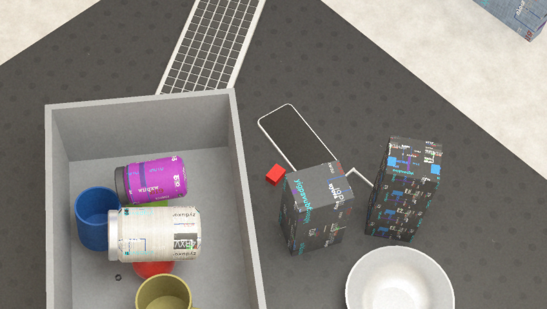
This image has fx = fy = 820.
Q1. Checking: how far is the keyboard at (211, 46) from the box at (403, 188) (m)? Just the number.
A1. 0.52

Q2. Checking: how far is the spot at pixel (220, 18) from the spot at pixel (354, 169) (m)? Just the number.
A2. 0.41

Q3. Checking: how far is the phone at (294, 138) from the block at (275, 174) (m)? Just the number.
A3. 0.09

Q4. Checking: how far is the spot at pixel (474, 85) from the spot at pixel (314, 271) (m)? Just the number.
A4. 1.52

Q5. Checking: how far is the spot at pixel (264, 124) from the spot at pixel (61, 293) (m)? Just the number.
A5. 0.48

